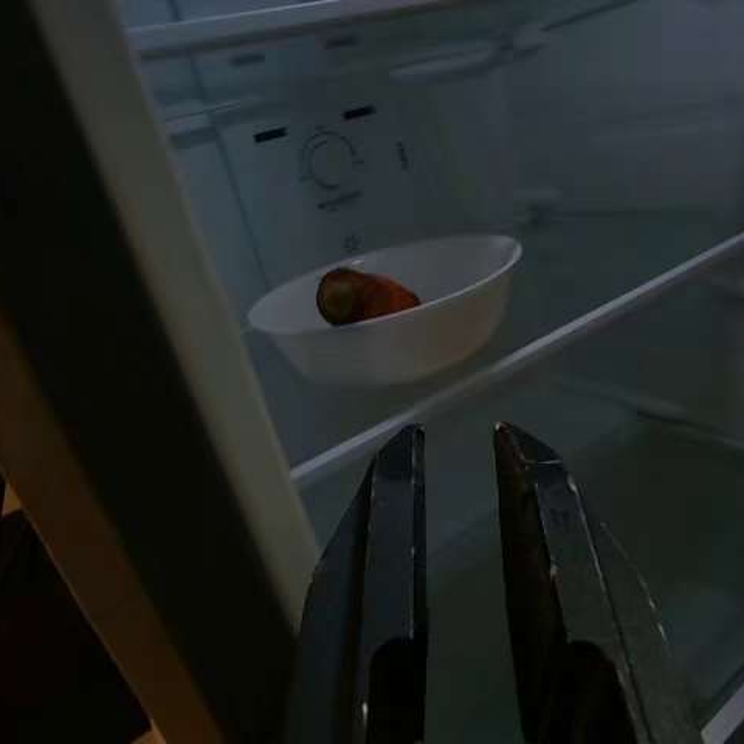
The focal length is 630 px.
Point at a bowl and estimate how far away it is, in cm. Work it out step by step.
Position in the image: (405, 355)
Edges: (278, 347), (508, 285)
Apparent size = sqrt((508 - 278)**2 + (347 - 285)**2) = 238 px
True size ~ 12.7 cm
Distance = focal length * true size / apparent size = 630 * 12.7 / 238 = 33.6 cm
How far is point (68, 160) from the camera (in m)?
0.120
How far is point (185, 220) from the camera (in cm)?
14.2
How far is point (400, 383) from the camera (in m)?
0.332
